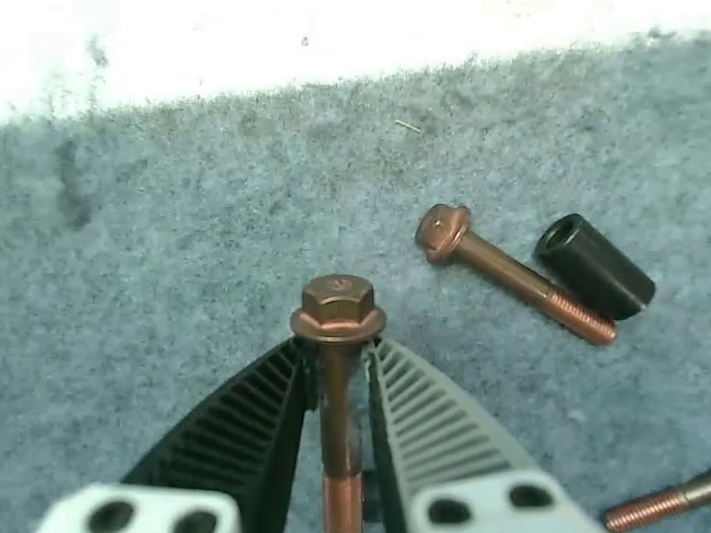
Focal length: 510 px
- the bolt at [339, 311] depth value (cm): 11
- the point at [491, 518] distance from lens (cm): 7
- depth at the point at [151, 244] (cm): 18
- distance between the point at [491, 518] and the point at [266, 501] (cm): 4
